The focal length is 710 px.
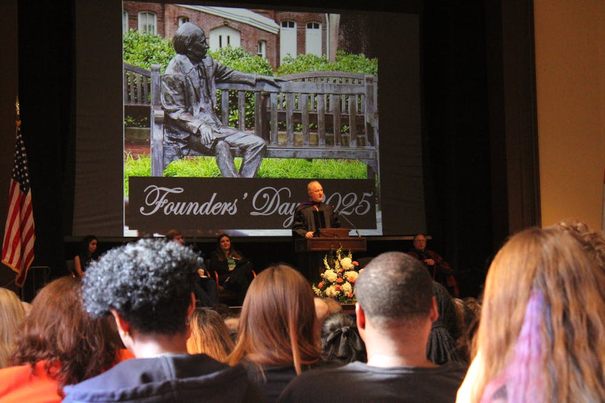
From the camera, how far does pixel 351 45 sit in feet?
33.4

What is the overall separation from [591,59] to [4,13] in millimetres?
7049

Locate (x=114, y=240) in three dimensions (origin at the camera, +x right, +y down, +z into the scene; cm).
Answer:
(-244, 51, 930)

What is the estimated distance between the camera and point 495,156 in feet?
33.2

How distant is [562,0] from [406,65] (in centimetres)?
239

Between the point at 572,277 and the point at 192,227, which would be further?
the point at 192,227

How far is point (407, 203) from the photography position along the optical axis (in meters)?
10.2

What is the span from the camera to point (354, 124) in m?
10.2

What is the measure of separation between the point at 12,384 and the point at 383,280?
102cm

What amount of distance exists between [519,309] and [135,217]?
8.48 meters

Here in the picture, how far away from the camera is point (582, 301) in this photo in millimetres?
1281

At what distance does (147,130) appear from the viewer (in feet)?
31.3

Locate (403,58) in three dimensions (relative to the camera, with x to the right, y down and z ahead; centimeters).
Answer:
(146, -207, 1038)

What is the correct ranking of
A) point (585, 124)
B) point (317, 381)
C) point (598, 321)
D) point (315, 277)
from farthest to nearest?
1. point (585, 124)
2. point (315, 277)
3. point (317, 381)
4. point (598, 321)

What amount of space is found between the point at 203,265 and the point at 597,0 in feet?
18.7

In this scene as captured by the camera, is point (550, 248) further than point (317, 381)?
No

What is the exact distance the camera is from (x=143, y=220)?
30.8 ft

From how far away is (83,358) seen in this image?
185 cm

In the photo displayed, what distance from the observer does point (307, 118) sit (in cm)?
1010

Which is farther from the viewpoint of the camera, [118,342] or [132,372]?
[118,342]

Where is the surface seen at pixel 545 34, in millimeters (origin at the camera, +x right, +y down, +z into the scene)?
(2989, -2054, 8789)

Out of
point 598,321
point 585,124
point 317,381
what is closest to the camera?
point 598,321

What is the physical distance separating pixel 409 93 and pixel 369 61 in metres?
0.76
